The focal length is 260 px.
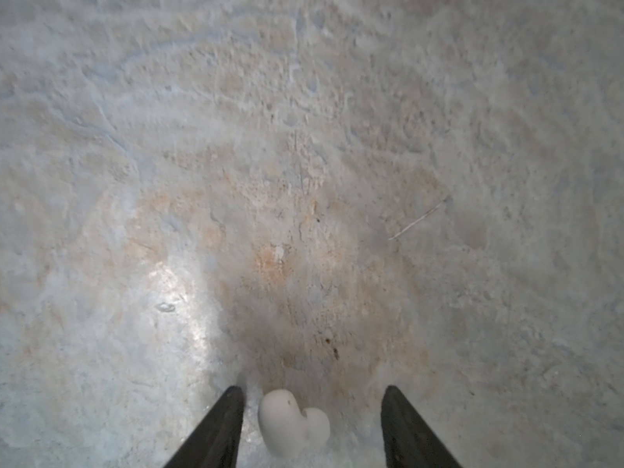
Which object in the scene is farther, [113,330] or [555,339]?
[555,339]

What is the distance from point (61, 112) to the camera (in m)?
0.082

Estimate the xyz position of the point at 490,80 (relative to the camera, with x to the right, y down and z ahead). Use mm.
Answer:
(63, -50, 98)

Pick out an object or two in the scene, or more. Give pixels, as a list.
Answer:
- loose earbud (293, 421)

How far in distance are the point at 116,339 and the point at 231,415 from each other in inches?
1.90

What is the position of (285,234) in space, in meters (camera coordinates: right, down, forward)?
(-0.010, 0.001, 0.092)

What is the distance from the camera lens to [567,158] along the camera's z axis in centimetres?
10.3

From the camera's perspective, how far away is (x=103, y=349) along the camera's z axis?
8.7 centimetres

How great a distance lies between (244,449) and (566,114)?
0.554 feet

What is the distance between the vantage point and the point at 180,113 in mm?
86

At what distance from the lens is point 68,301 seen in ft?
0.280

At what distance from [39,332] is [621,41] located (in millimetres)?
226

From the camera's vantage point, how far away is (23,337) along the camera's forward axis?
0.084 meters

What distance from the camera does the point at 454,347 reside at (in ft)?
0.339

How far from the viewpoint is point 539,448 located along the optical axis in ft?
0.367

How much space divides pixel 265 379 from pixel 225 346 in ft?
0.063

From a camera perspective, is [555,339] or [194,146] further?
[555,339]

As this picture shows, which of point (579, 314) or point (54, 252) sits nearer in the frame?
point (54, 252)
